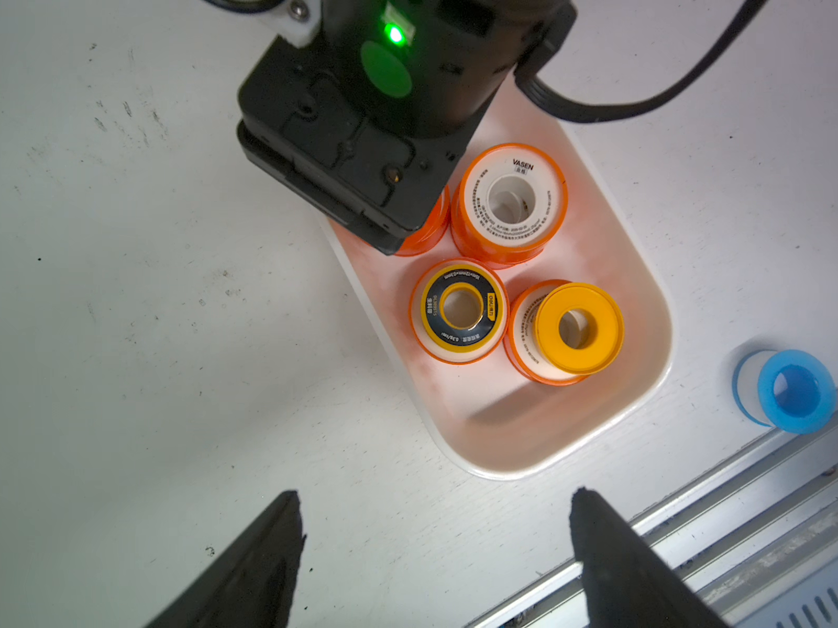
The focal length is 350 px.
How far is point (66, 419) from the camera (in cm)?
27.0
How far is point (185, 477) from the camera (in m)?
0.27
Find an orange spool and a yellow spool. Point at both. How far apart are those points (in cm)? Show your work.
Orange spool: pixel (511, 197), depth ≈ 24.6 cm
Yellow spool: pixel (577, 302), depth ≈ 23.1 cm
Difference across the image ≈ 8.0 cm
Depth difference = 24.6 - 23.1 = 1.5 cm
Straight-line distance = √(difference across the image² + depth difference²) = √(8.0² + 1.5²) = 8.1 cm
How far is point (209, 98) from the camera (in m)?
0.29
